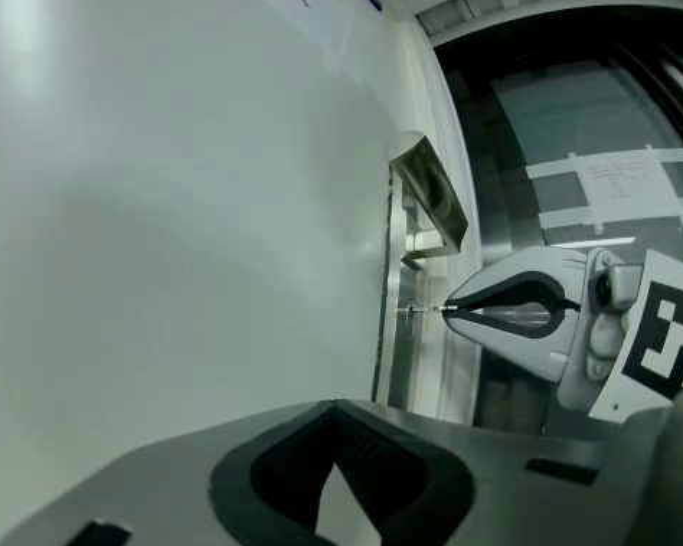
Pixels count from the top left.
Question: Tell me the distance between the camera and pixel x=323, y=141.
Options: 15.7 cm | 33.6 cm
Answer: 15.7 cm

Question: Tell me the distance between the camera and pixel x=464, y=293.
Options: 33.0 cm | 65.3 cm | 16.7 cm | 129.3 cm
Answer: 16.7 cm

Question: Tell me the distance between the camera and pixel x=167, y=319.
Options: 7.2 cm | 3.7 cm
Answer: 7.2 cm

Question: Tell me the distance between the camera and pixel x=394, y=226.
Options: 11.3 cm | 3.3 cm | 6.1 cm | 21.0 cm
Answer: 21.0 cm

